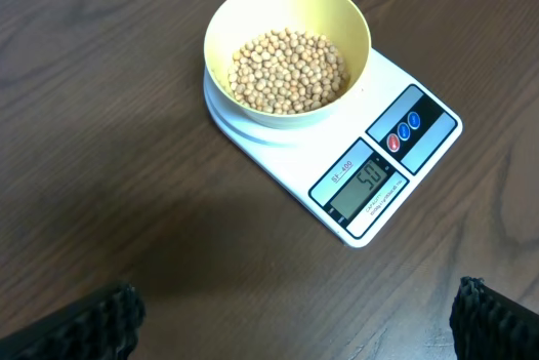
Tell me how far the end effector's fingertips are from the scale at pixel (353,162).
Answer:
That's about 18.9 centimetres.
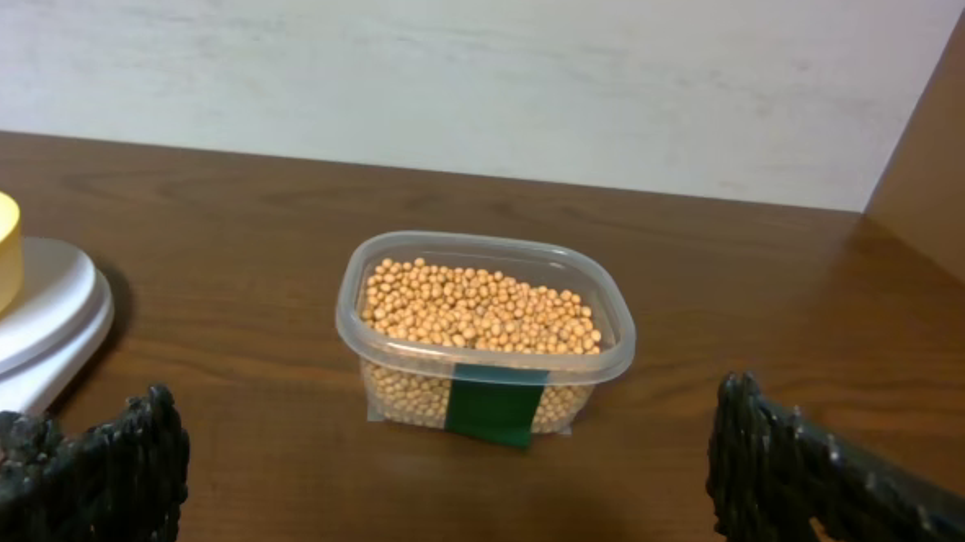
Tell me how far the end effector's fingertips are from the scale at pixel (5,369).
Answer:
That's about 28.0 centimetres.
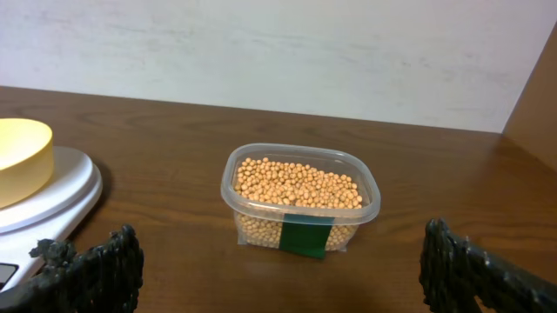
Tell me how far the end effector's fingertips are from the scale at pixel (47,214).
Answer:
That's about 28.0 centimetres.
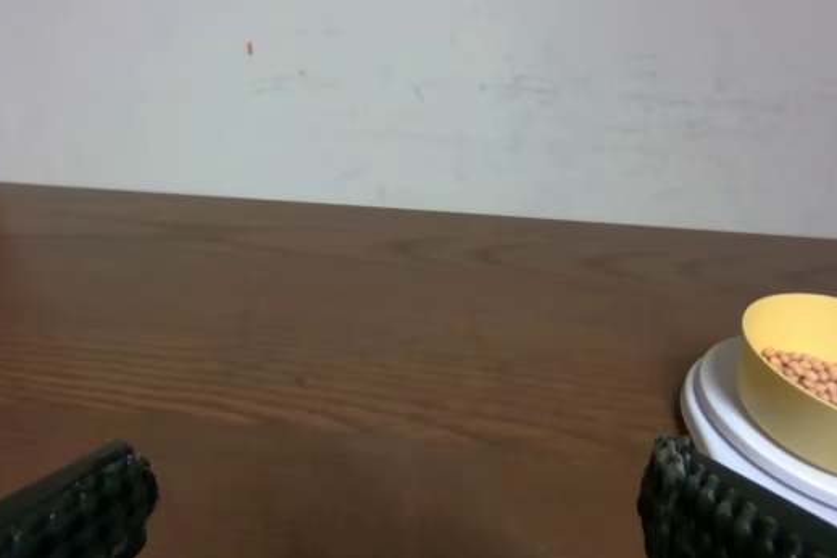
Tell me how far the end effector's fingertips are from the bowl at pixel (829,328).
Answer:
That's about 34.1 centimetres.
